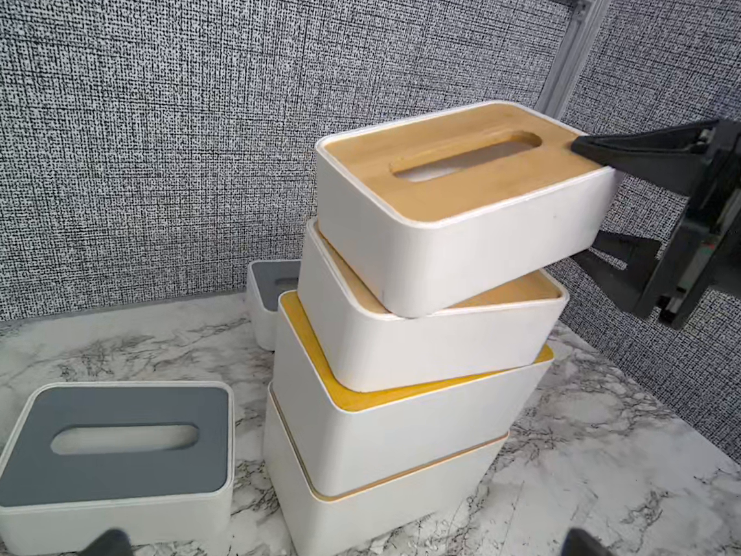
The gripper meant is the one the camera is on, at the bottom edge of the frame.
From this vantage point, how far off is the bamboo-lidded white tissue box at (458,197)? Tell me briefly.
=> Roughly 23.8 cm from the viewpoint.
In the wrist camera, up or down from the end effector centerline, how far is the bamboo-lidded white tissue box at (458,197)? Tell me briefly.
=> About 2.9 cm up.
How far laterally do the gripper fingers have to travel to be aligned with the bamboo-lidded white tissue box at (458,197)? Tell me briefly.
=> Should be 6.7 cm to the right.
